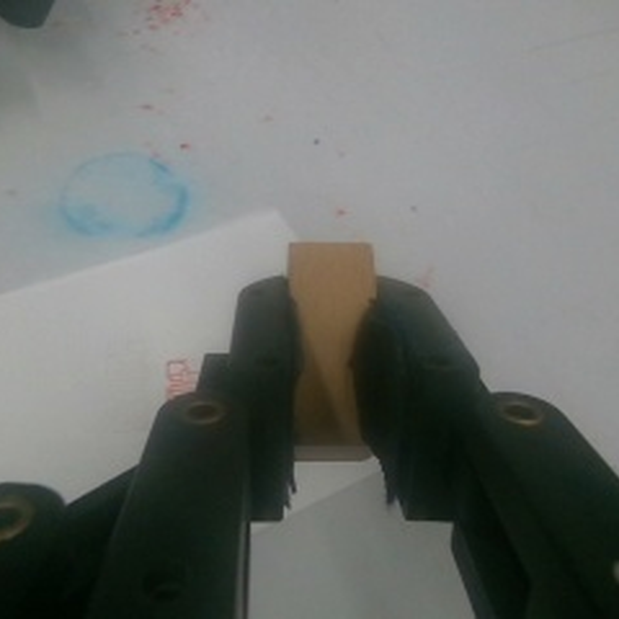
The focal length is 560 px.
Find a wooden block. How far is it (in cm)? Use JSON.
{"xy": [331, 339], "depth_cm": 9.6}
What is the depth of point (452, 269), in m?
0.217
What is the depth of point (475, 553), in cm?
6.9
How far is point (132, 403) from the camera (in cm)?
17.5
